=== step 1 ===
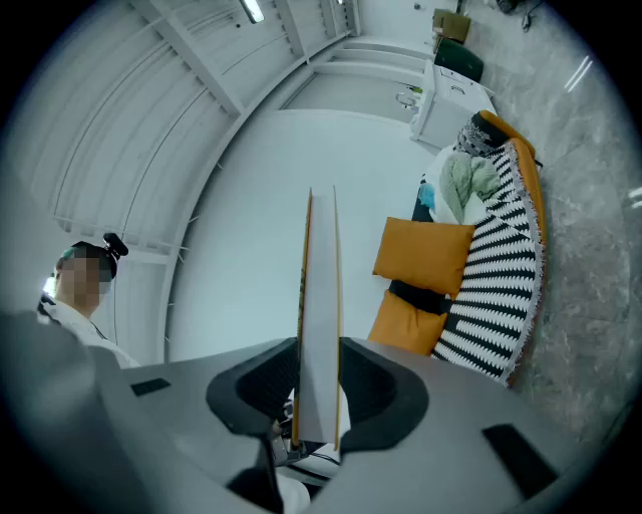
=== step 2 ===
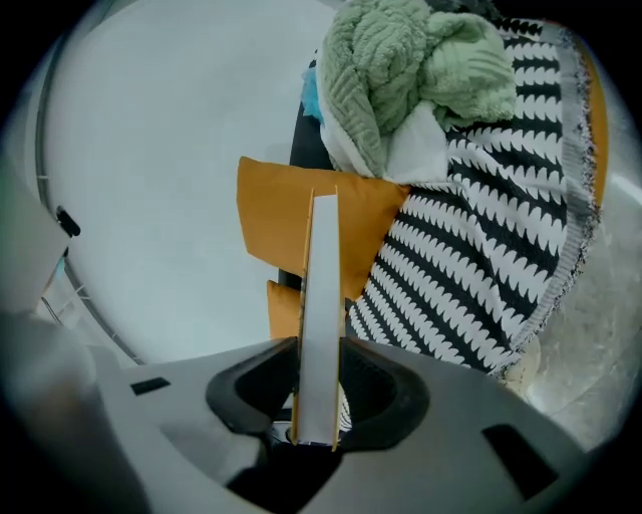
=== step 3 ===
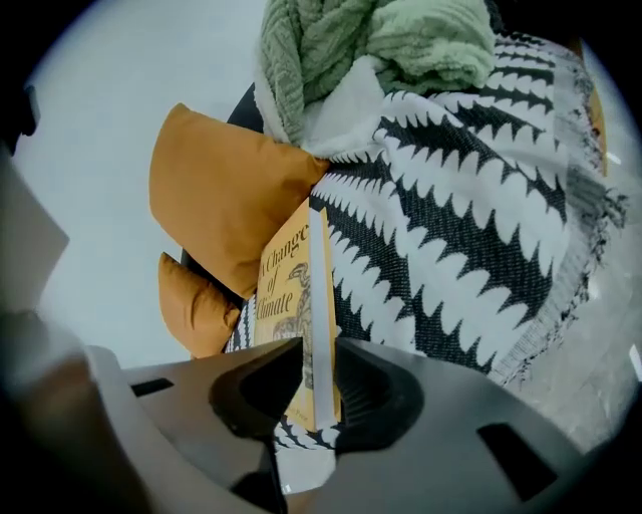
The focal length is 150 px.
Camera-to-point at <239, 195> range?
25.6 cm.
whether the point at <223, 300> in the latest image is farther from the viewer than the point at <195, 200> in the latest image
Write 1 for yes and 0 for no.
1
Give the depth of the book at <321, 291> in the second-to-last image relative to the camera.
12.1 cm.
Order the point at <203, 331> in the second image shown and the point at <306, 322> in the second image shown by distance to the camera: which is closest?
The point at <306, 322> in the second image shown.
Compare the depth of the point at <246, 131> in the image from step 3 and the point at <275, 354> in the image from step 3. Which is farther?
The point at <246, 131> in the image from step 3.
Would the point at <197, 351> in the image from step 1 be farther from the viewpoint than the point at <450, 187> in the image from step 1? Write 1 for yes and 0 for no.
1
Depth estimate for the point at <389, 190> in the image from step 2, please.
26.0 cm.
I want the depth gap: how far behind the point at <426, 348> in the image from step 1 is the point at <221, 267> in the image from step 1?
67.7 cm.
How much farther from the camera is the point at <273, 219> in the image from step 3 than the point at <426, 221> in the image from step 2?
6.4 cm.
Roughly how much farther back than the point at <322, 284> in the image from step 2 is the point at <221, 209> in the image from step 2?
35.9 cm.
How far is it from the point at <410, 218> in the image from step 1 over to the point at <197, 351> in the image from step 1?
229.6 cm.
